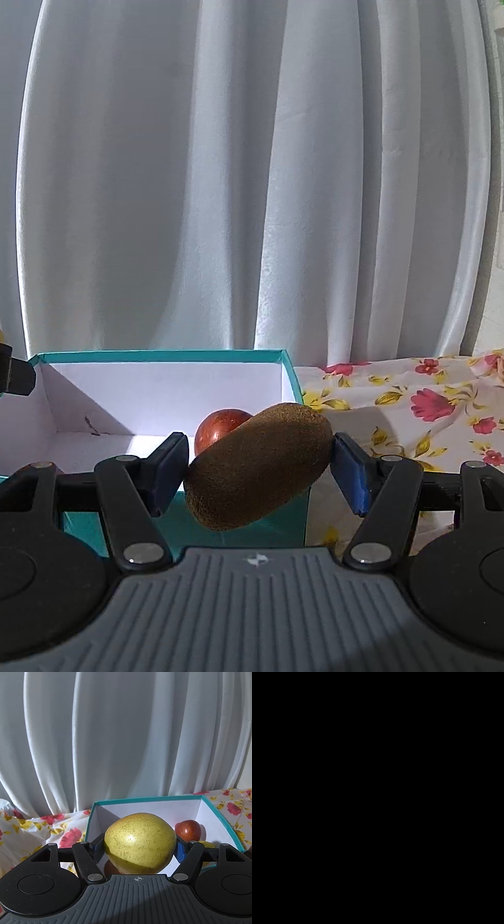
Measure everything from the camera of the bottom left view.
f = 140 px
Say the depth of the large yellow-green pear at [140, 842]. About 10.1cm
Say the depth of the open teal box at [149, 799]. About 35.1cm
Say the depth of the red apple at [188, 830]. About 30.9cm
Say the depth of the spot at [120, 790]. About 49.6cm
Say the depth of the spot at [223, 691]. About 31.9cm
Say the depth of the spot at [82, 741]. About 34.7cm
